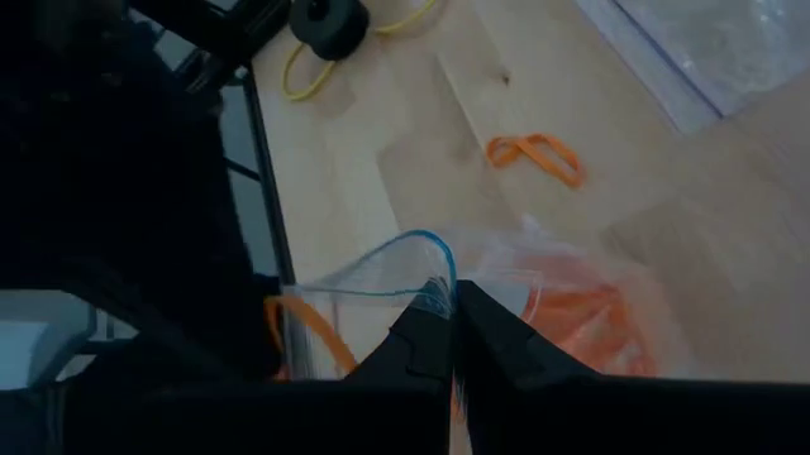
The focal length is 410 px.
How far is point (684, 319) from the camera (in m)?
0.216
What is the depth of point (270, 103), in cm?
45.5
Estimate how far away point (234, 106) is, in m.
0.494
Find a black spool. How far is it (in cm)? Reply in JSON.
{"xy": [327, 20], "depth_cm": 37.3}
